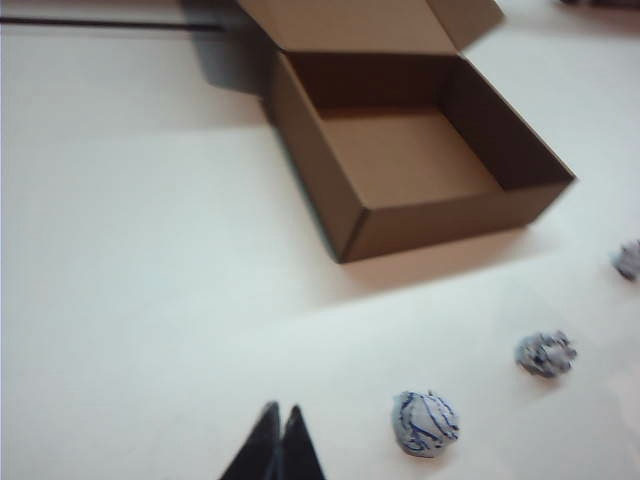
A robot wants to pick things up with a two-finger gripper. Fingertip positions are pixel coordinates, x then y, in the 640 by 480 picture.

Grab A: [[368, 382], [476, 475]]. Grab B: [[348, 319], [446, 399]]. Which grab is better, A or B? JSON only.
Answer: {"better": "A", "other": "slips"}

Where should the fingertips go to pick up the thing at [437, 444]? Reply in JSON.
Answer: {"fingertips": [[388, 380], [452, 471]]}

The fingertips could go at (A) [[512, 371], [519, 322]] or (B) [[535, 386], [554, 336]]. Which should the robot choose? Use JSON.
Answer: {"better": "B", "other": "slips"}

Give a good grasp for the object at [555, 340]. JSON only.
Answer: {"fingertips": [[540, 330], [540, 382]]}

